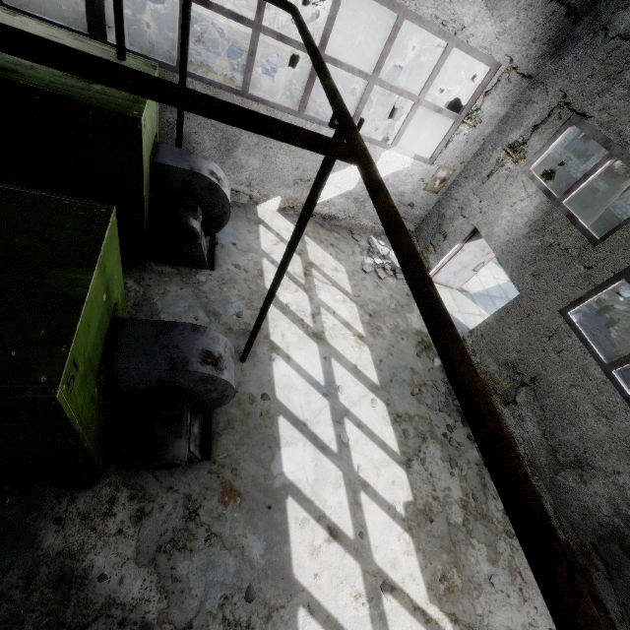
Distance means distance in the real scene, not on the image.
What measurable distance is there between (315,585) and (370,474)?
185 centimetres

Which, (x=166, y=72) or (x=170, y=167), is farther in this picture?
(x=166, y=72)

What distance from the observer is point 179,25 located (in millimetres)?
5789

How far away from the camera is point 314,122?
297 inches

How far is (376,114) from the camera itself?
62.7 ft

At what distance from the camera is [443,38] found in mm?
6617

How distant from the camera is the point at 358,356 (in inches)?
285

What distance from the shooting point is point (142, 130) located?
4410 mm

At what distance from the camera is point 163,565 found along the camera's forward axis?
400 cm

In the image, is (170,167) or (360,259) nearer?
(170,167)

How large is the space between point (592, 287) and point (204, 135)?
8.81 metres

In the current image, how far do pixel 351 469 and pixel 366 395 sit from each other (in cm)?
155

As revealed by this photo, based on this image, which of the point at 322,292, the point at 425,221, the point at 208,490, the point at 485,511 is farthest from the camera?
the point at 425,221

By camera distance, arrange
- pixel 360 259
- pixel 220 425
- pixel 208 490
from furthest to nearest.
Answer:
pixel 360 259, pixel 220 425, pixel 208 490

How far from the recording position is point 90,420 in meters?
3.04

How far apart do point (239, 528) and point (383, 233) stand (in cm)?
925

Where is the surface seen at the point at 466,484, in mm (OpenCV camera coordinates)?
(3043, 3420, 6344)

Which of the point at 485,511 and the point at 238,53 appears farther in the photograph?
the point at 238,53

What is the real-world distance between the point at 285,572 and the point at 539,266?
759 cm

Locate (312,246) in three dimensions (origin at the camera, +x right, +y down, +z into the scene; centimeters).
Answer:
(-7, -195, 899)

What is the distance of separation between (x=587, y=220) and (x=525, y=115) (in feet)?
19.0

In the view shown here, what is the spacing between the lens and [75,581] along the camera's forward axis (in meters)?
3.65

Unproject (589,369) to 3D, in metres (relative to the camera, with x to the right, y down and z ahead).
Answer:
(5.21, 1.04, 5.98)
